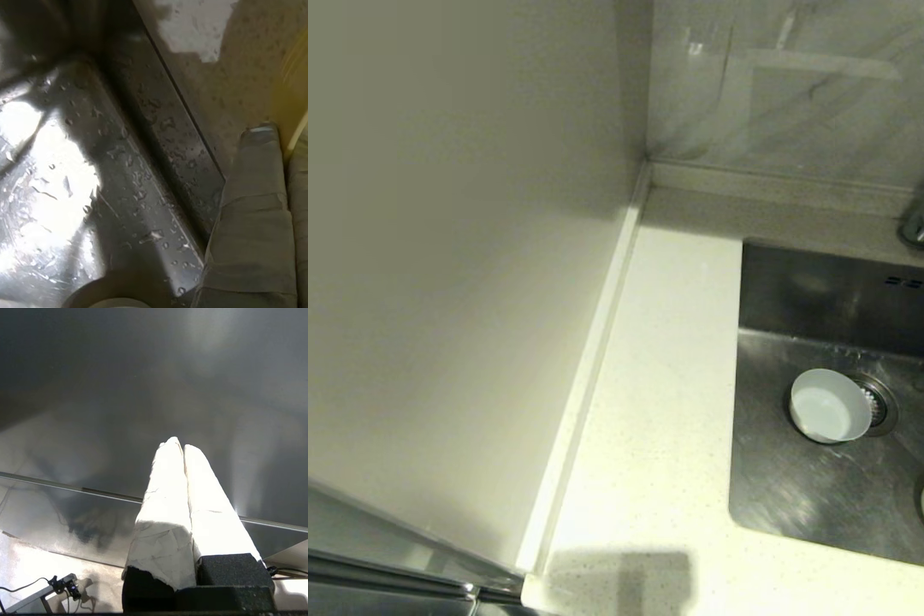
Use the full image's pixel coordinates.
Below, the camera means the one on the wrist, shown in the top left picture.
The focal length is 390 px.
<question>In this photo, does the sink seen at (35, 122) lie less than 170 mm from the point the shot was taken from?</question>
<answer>nope</answer>
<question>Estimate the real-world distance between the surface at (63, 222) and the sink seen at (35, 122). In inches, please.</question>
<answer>3.9</answer>
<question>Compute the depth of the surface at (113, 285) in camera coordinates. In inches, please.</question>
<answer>16.5</answer>
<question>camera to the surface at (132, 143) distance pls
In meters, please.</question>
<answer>0.408</answer>
